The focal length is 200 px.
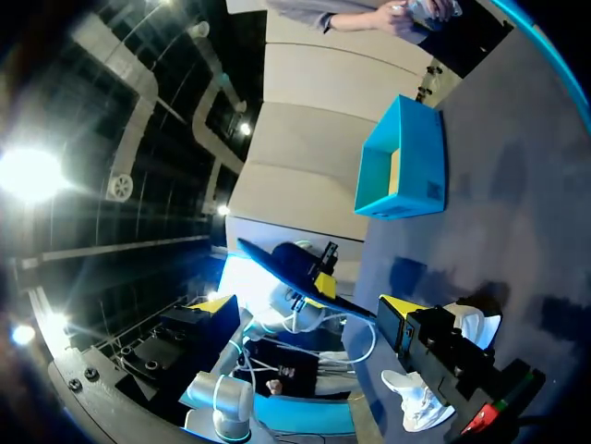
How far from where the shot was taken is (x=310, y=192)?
2008 mm

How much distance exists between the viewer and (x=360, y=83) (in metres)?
1.611

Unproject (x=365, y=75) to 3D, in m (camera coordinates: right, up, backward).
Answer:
(0.592, 1.590, -1.513)

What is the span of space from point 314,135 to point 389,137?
1.622 metres

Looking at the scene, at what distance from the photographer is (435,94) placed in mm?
1433

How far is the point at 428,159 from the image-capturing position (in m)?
0.383

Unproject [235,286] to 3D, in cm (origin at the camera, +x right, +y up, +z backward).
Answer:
(-74.1, -59.9, -182.3)

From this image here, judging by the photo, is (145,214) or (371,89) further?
(145,214)

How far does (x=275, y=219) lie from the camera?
6.200 feet

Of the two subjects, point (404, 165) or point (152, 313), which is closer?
point (404, 165)

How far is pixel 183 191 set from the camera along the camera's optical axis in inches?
165.46

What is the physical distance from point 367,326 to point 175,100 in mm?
4946

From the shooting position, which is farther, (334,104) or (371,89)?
(334,104)

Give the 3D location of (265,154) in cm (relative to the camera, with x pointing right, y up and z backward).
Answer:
(-49.1, 83.4, -206.6)

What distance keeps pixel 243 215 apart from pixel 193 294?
16.809 feet

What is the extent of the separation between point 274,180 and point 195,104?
3702 millimetres

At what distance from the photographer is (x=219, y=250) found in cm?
578.5

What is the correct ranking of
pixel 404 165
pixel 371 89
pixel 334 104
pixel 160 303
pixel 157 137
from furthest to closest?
pixel 160 303
pixel 157 137
pixel 334 104
pixel 371 89
pixel 404 165

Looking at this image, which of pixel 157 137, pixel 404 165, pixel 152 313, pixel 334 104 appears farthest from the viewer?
pixel 152 313

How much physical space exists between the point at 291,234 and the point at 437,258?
1.603 metres

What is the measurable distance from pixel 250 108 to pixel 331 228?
17.030 feet

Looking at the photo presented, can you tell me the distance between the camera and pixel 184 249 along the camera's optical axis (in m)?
4.660

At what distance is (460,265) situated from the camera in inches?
11.75
